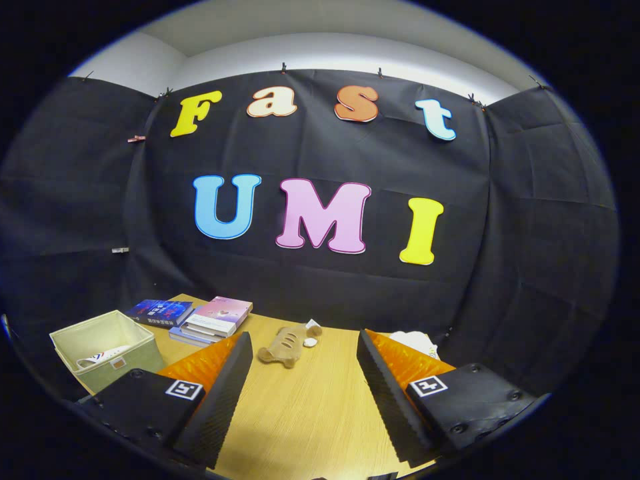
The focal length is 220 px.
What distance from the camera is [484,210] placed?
2.779 feet

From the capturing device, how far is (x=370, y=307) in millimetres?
898

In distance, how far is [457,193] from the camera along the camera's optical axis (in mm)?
848

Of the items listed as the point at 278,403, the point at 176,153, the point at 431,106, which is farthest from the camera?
the point at 176,153

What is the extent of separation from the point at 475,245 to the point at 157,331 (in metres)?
1.419

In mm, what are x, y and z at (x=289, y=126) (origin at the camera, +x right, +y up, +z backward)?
(-130, 601, -872)

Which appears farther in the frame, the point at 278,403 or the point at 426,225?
the point at 426,225

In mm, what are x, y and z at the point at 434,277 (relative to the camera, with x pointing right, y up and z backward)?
(520, -186, -884)

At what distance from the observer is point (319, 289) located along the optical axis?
0.903 metres

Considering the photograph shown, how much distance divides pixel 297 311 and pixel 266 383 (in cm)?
49.6

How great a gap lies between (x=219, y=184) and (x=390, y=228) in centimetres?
79.5

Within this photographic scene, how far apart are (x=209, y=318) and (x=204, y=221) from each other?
0.555m

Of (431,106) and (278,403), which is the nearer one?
(278,403)

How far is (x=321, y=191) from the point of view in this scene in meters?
0.877

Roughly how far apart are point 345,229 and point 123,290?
128.6 cm

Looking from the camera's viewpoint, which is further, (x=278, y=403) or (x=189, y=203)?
(x=189, y=203)

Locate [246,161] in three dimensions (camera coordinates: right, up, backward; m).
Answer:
(-0.330, 0.414, -0.901)

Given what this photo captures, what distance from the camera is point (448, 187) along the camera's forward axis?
84.7 centimetres

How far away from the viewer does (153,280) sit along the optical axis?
1034 millimetres

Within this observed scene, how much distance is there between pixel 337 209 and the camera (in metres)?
0.874

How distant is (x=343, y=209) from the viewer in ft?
2.861

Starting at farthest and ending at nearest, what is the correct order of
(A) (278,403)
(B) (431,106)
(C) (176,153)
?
(C) (176,153) → (B) (431,106) → (A) (278,403)

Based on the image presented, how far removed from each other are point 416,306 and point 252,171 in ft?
3.348
